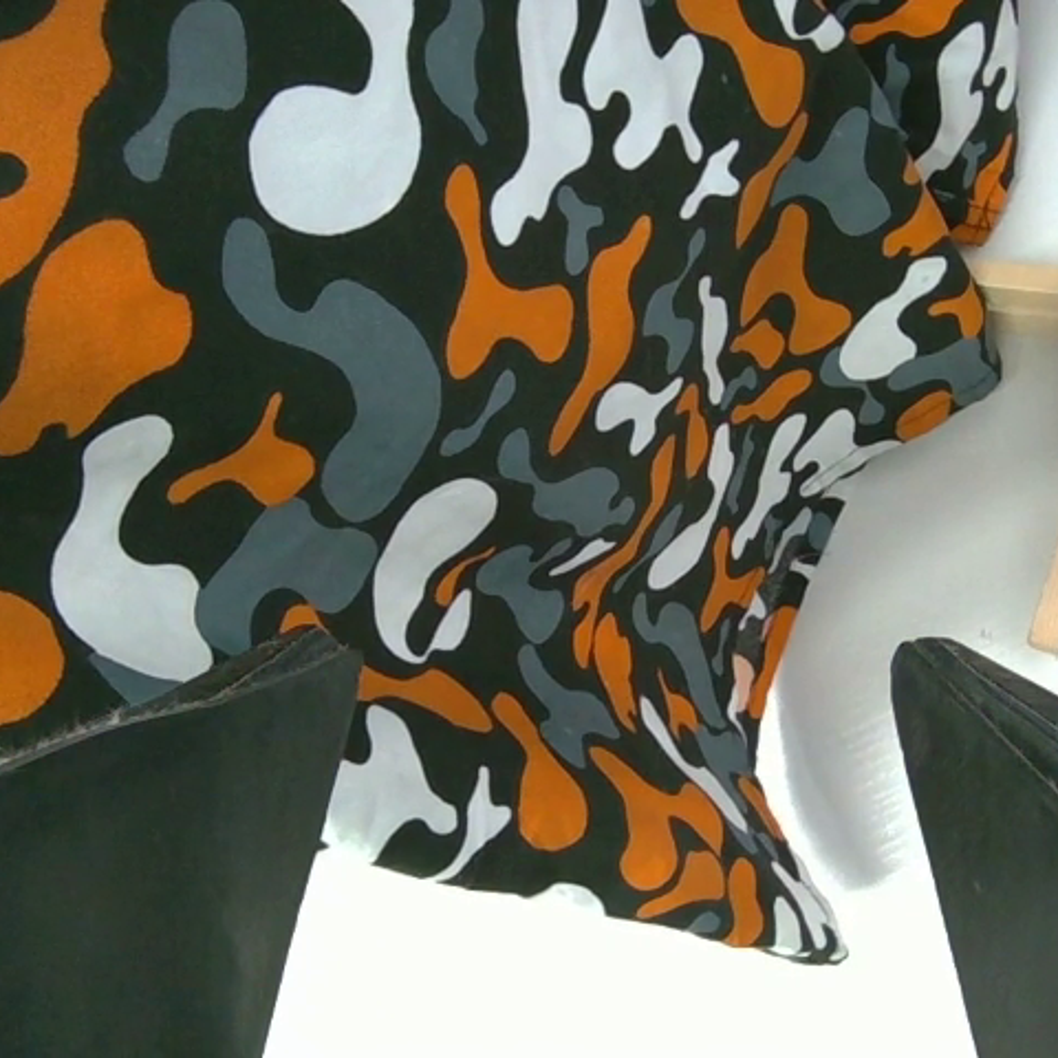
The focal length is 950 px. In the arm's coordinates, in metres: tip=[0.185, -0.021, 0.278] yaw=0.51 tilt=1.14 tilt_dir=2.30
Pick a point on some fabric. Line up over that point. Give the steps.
Fabric: pixel (391, 320)
Where the gripper would land: (908, 704)
Offset right in the image: about -0.056 m
Offset up in the image: about 0.067 m
Image right, in the arm's axes = (cos(yaw), sin(yaw)) = (cos(0.51), sin(0.51)) = (0.873, 0.488)
Image up, in the arm's axes = (-sin(yaw), cos(yaw)) = (-0.488, 0.873)
Move = offset right * image right + offset up * image up = -0.056 * (0.873, 0.488) + 0.067 * (-0.488, 0.873) = (-0.082, 0.031) m
Target = tip + move = (0.185, -0.021) + (-0.082, 0.031) = (0.103, 0.010) m
Distance to move = sqrt((-0.082)^2 + 0.031^2) = 0.088 m
Lined up before moving (within 0.02 m)? 0.088 >= 0.02, so no
